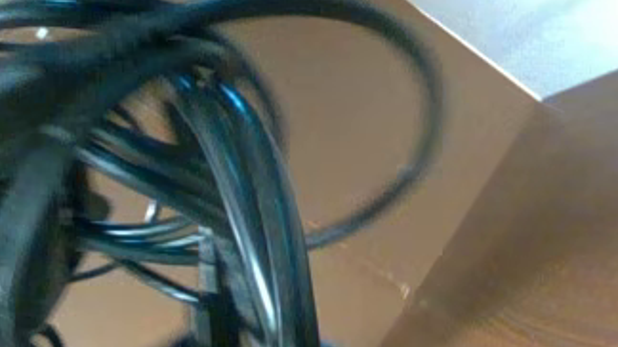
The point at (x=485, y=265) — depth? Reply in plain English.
Looks like 0.867 metres.
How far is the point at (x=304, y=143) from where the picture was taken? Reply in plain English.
Roughly 1.067 metres.
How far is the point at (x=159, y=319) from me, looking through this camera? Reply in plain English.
Looks like 0.989 metres.
